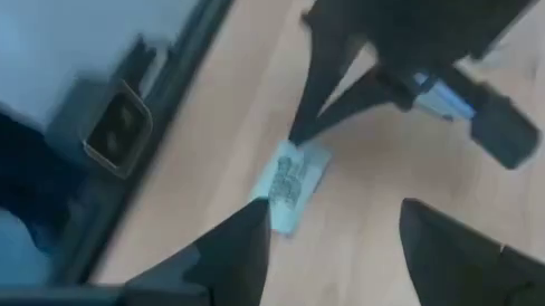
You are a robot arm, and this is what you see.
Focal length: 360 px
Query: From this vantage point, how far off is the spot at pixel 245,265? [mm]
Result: 76 mm
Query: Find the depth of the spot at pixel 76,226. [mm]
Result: 227 mm
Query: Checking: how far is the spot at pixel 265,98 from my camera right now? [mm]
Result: 253 mm
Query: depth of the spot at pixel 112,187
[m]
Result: 0.231 m
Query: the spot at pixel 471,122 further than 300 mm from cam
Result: No
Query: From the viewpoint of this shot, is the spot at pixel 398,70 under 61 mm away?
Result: No
